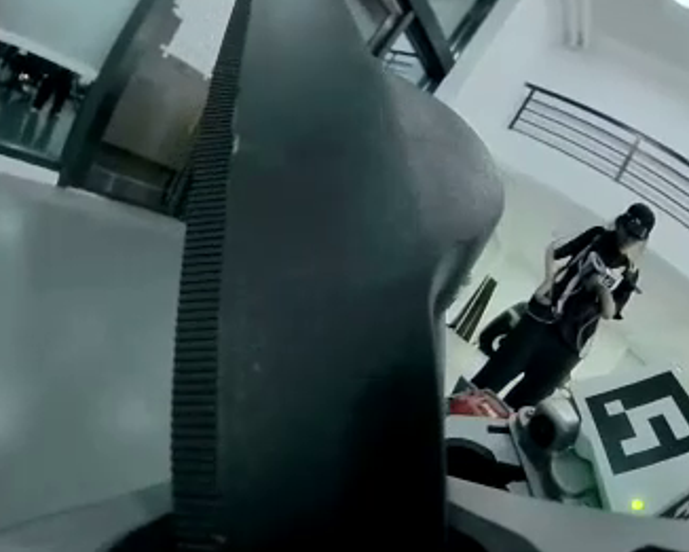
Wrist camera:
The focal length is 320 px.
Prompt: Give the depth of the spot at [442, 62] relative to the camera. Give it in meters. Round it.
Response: 3.10 m

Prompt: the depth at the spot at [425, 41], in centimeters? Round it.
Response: 284 cm

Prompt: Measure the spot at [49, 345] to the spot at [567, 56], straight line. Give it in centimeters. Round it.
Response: 621 cm

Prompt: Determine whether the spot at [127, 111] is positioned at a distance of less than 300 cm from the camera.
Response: yes

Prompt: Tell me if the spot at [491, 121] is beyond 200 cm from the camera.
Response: yes

